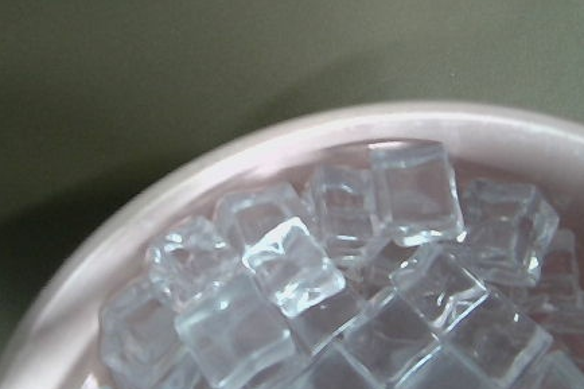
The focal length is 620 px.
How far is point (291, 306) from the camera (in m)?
0.169
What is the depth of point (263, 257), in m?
0.167
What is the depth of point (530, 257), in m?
0.176
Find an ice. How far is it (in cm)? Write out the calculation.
Position in the image: (412, 174)
Endpoints: (407, 143), (424, 241)
Span in the image = √((424 - 407)² + (241 - 143)²) = 99 px
Actual span ≈ 2.8 cm
Distance = focal length · actual span / span in the image = 620 · 2.8 / 99 = 17.5 cm
